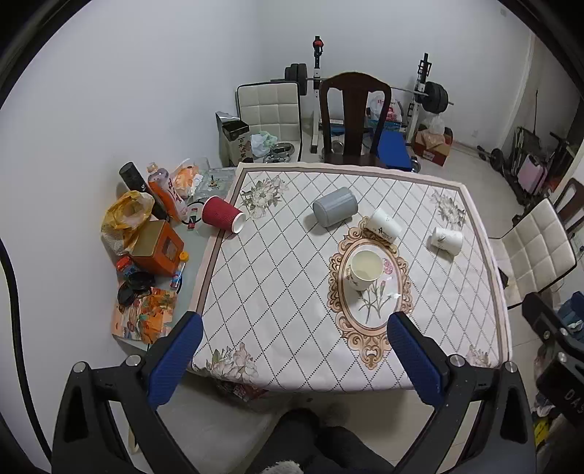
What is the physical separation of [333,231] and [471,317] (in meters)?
0.469

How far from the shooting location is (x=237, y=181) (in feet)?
2.458

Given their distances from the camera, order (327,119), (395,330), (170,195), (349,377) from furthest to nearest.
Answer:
(327,119)
(170,195)
(349,377)
(395,330)

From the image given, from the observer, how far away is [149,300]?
478mm

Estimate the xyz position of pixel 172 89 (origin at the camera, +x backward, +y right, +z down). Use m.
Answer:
(-0.608, -0.466, -0.605)

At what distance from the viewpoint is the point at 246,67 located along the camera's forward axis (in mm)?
1223

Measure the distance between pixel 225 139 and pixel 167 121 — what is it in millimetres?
493

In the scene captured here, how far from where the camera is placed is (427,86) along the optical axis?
1.392m

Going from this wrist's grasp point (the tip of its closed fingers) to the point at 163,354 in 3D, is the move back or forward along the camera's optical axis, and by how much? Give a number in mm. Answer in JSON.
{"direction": "back", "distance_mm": 58}

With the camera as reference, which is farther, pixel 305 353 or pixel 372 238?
pixel 372 238

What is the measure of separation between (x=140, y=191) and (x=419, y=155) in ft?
7.853

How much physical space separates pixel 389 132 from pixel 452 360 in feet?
6.980

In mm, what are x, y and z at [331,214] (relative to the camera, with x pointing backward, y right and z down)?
(-567, 98, -83)

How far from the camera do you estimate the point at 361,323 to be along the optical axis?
0.475 meters

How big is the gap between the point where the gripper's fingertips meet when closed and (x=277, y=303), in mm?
398

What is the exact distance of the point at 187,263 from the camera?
590mm

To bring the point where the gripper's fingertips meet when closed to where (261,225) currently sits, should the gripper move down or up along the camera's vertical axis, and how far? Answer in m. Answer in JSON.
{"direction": "up", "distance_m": 0.096}

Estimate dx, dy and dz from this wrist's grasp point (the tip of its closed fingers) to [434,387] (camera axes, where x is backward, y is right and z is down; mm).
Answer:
(71, 53, 18)

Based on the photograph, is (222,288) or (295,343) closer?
(295,343)

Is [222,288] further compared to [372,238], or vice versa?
[372,238]

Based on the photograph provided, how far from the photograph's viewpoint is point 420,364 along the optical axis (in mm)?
73

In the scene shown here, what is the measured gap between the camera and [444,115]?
71.88 inches

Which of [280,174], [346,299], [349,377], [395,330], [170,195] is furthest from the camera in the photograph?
[280,174]

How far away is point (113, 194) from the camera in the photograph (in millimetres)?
477

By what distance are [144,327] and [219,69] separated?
49.34 inches

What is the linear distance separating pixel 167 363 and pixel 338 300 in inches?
18.49

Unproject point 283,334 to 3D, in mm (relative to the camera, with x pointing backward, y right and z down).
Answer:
(-474, -23, 195)
